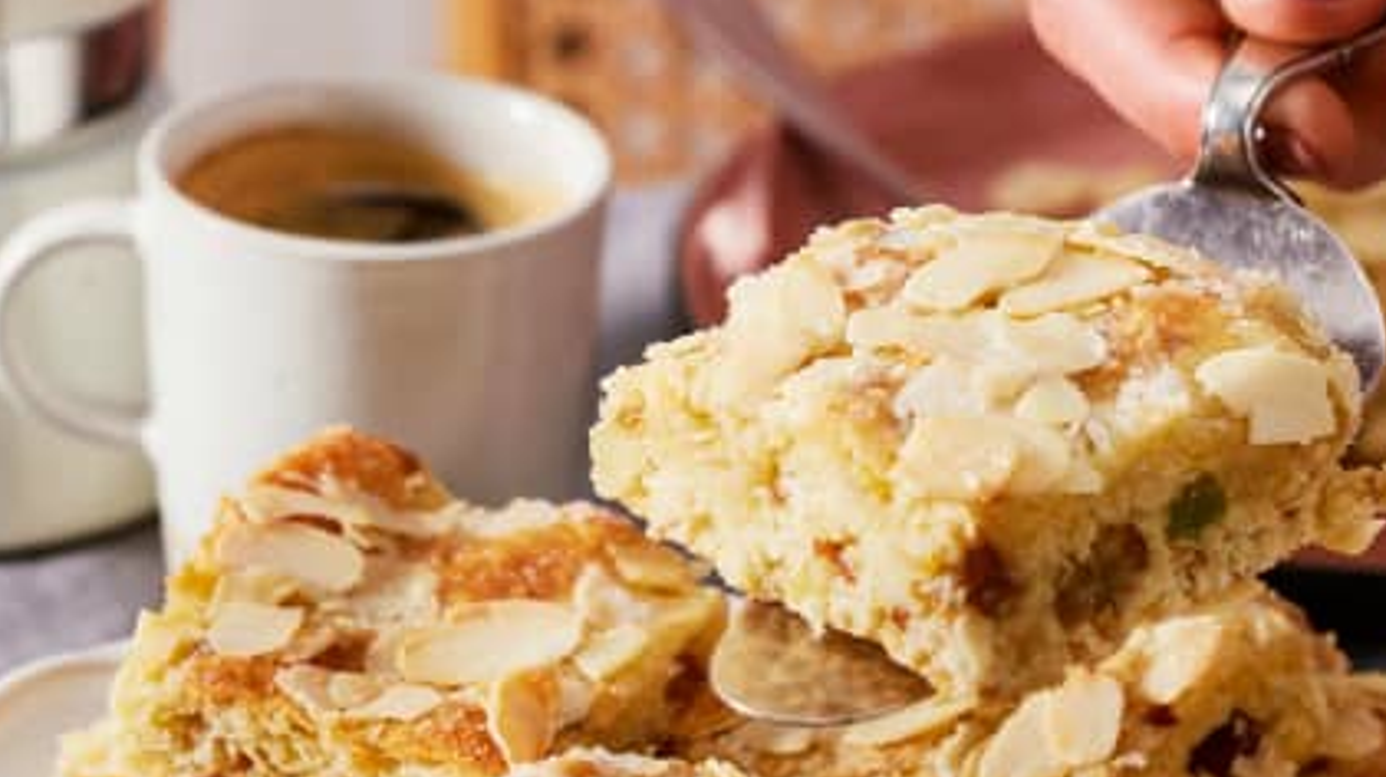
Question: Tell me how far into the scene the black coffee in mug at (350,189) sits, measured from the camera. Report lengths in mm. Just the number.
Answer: 719

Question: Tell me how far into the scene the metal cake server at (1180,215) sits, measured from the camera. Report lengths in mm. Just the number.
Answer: 623

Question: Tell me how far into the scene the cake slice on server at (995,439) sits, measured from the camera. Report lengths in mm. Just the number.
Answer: 545

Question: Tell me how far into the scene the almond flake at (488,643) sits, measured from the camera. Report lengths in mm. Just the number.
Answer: 608

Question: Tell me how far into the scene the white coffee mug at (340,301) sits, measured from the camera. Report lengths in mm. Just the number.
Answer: 684

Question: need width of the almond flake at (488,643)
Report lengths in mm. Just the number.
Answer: 9

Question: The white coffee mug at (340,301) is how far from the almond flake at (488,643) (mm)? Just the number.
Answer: 91

